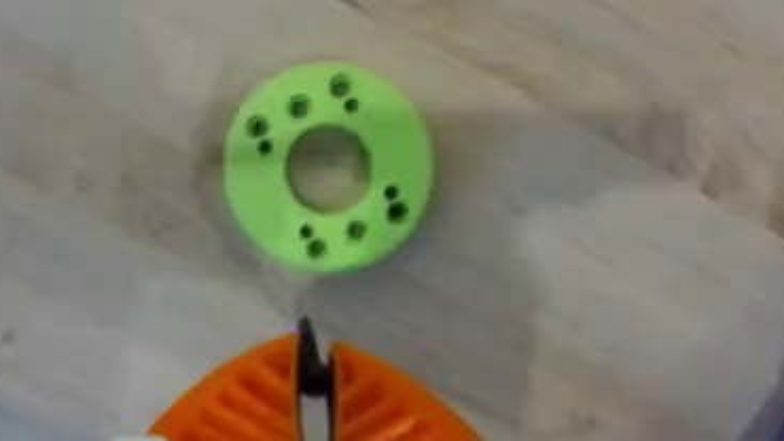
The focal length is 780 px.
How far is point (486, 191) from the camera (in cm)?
34.5
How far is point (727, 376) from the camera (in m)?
0.362
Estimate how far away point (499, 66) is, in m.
0.332
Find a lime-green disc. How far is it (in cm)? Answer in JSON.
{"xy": [325, 94], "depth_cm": 31.8}
